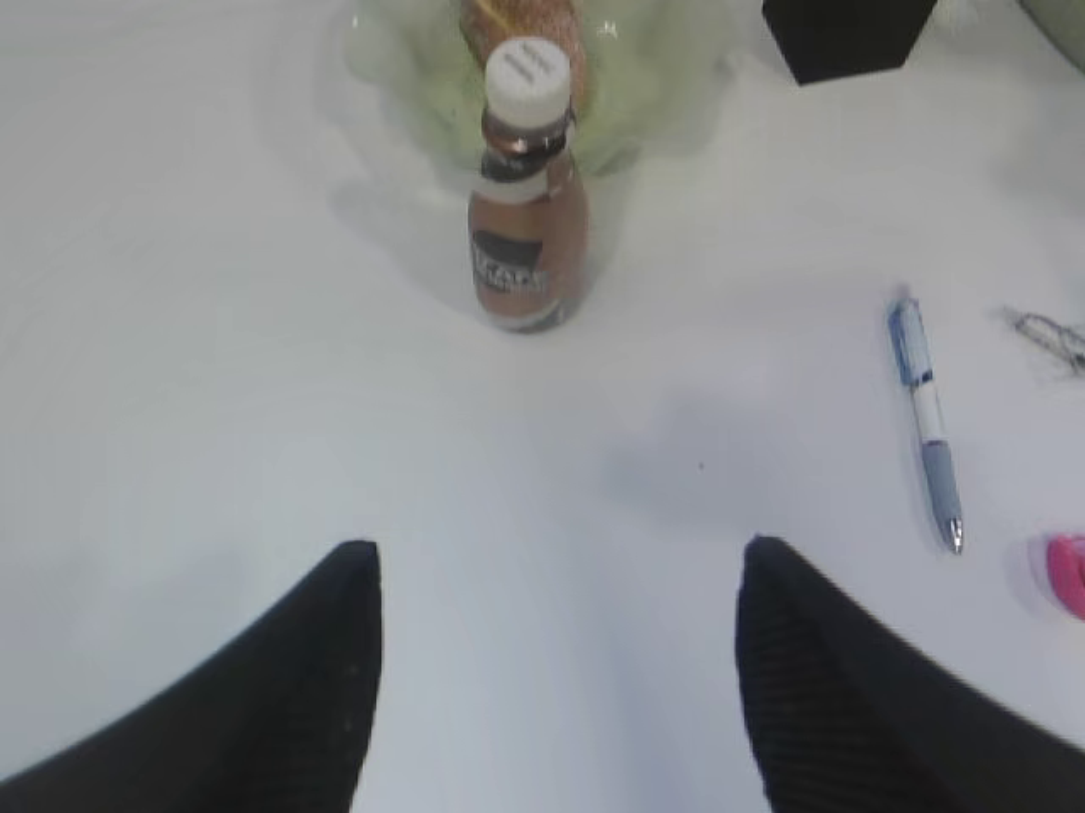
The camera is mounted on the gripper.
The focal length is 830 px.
Which direction should the bottle at column 529, row 202 be nudged, right or left, to bring it sideways toward the pen at column 906, row 322 in the picture?
Options: right | left
right
If this photo were rotated 180 degrees, which side of the pen at column 906, row 322 would the bottle at column 529, row 202 be on: left or right?
Options: left | right
right
